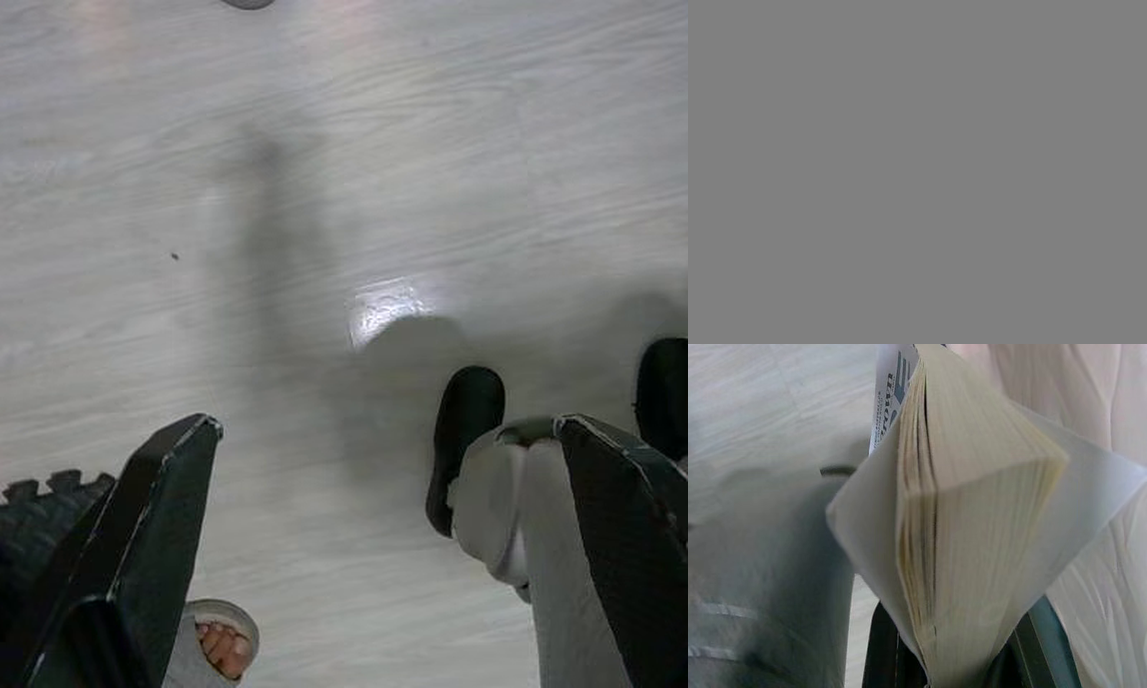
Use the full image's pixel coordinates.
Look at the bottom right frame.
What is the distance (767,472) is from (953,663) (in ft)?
2.217

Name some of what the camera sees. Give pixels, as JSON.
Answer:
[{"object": "thick book", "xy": [974, 536]}]

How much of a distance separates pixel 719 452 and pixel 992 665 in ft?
2.382

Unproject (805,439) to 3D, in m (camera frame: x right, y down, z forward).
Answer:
(-0.238, -0.152, 0.626)

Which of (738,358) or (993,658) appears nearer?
(993,658)

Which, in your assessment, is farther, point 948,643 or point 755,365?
point 755,365

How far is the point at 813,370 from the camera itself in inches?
23.41

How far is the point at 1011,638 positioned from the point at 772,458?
67.2 centimetres

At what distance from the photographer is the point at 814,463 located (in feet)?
2.095

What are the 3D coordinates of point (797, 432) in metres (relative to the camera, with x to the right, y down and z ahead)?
(-0.255, -0.166, 0.622)

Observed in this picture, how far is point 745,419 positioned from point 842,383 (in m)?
0.216

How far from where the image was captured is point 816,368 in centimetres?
59.4

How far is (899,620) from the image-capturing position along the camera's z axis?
6.3 cm

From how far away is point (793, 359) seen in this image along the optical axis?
1.929ft

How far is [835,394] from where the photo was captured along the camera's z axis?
23.98 inches

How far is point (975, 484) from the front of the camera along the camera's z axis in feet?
0.192

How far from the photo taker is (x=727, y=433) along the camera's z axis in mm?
614
